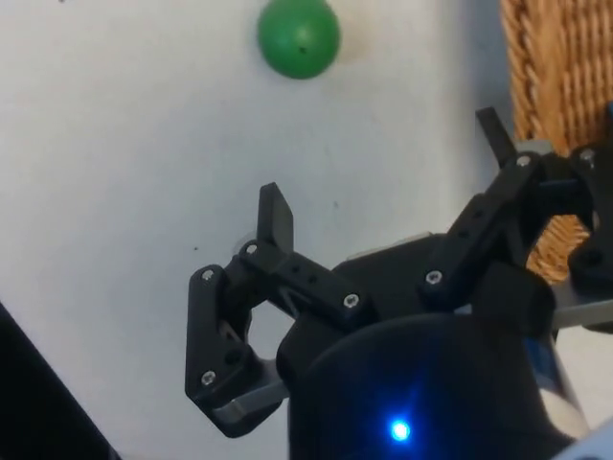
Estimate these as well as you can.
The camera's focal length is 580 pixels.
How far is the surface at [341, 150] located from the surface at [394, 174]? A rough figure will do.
4 centimetres
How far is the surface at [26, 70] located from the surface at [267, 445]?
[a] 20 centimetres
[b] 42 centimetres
b
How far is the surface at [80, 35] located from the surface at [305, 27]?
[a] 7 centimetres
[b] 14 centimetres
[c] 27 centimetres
b
